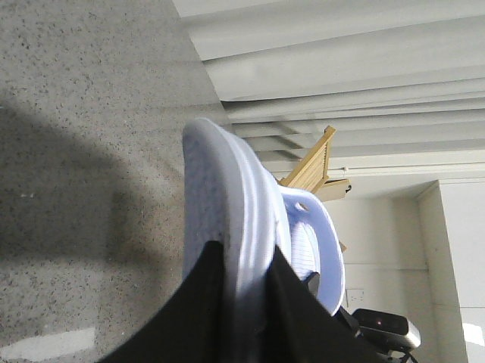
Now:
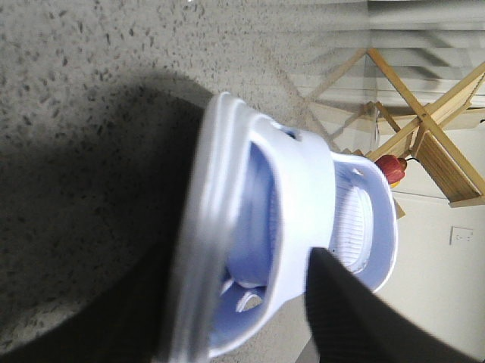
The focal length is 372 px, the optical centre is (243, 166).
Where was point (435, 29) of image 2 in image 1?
[281, 120]
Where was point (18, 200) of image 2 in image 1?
out of view
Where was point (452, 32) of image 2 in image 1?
[295, 122]
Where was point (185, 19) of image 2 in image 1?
out of view
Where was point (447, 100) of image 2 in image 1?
[296, 174]
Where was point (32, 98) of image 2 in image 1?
out of view
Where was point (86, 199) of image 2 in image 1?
out of view
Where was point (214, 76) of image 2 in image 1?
[29, 160]
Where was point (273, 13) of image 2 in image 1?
[95, 115]
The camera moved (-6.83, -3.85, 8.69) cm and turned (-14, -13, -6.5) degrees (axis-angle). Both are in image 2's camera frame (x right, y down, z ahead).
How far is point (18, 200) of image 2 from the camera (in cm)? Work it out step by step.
Match in image 1: out of view, so can't triangulate
Depth by eye ≈ 10.3 cm
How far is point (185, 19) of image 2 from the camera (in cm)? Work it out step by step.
Match in image 1: out of view, so can't triangulate
Depth by eye ≈ 16.5 cm
